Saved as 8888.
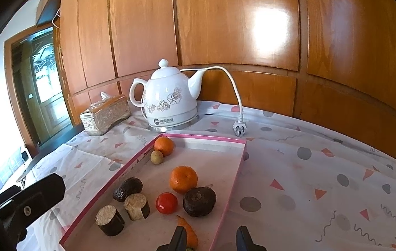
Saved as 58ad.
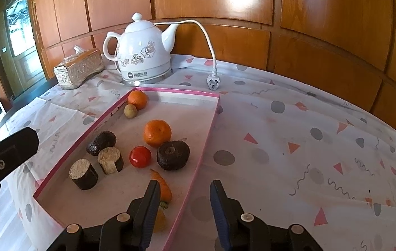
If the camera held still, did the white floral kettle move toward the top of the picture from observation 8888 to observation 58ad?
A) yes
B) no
A) yes

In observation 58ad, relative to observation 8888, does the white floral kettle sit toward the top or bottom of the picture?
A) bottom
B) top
B) top

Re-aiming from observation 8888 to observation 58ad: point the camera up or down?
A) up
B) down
B) down

